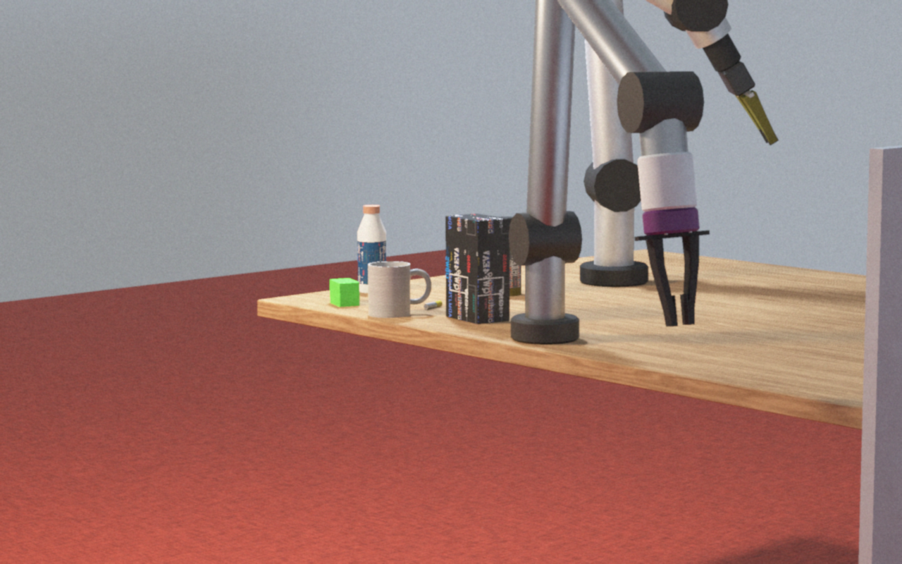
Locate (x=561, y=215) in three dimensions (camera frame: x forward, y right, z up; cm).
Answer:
(293.0, 16.8, 10.1)

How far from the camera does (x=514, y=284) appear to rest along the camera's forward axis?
3.422 metres

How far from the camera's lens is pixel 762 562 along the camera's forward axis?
4.185m

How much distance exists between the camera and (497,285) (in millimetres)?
3134

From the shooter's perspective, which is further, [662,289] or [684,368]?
[684,368]

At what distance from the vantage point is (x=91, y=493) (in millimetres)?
4805

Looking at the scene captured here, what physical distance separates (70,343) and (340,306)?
3844 mm

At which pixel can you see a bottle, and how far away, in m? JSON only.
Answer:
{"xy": [370, 243], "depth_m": 3.459}

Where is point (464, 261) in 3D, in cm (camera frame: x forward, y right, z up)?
(314.1, 2.1, 3.4)

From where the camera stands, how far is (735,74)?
3.517 metres

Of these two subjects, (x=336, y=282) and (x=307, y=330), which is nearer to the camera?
(x=336, y=282)

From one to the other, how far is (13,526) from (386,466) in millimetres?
1031

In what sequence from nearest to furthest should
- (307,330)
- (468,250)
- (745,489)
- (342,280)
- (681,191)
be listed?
(681,191) < (468,250) < (342,280) < (745,489) < (307,330)

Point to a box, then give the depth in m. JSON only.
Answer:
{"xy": [477, 268], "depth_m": 3.109}

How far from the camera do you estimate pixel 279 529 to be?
14.656 feet

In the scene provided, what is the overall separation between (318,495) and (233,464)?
415mm

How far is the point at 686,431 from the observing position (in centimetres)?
548.6

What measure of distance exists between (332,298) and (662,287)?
0.946 meters

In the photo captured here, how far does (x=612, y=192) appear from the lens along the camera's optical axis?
3513 millimetres
